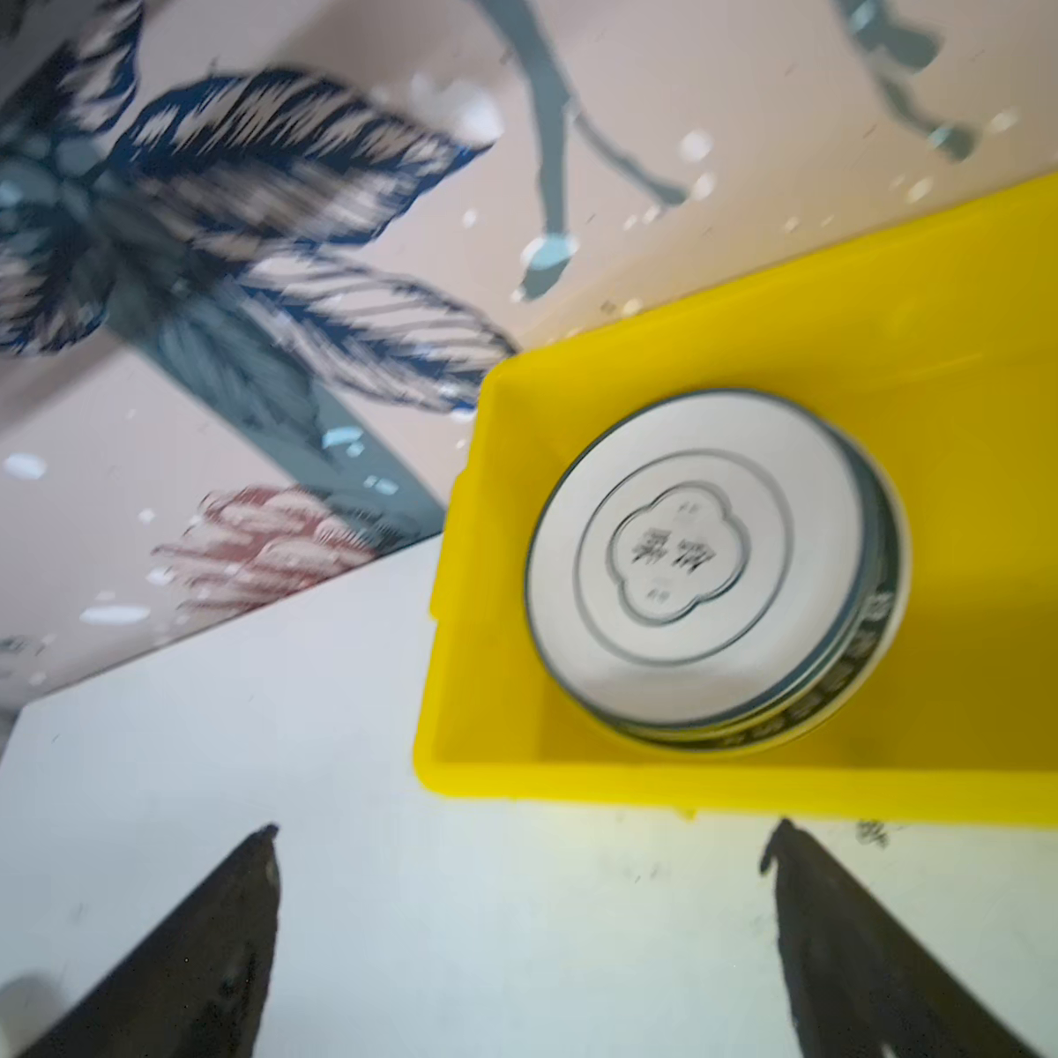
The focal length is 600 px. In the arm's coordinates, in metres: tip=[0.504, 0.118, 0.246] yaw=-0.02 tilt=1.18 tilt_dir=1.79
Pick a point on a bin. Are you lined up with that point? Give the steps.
Bin: pixel (694, 782)
Spot straight below the gripper: (782, 944)
Error right in the picture ≈ -0.003 m
Error up in the picture ≈ 0.041 m
Picture right, in the arm's axes = (cos(yaw), sin(yaw)) = (cos(-0.02), sin(-0.02)) = (1.000, -0.020)
Picture up, in the arm's axes = (-sin(yaw), cos(yaw)) = (0.020, 1.000)
Move = error right × picture right + error up × picture up = -0.003 × (1.000, -0.020) + 0.041 × (0.020, 1.000) = (-0.002, 0.041) m
Goal = tip + move = (0.504, 0.118) + (-0.002, 0.041) = (0.502, 0.159) m
Distance to move = √((-0.002)² + 0.041²) = 0.041 m
Lined up (within 0.02 m)? 0.041 ≥ 0.02, so no
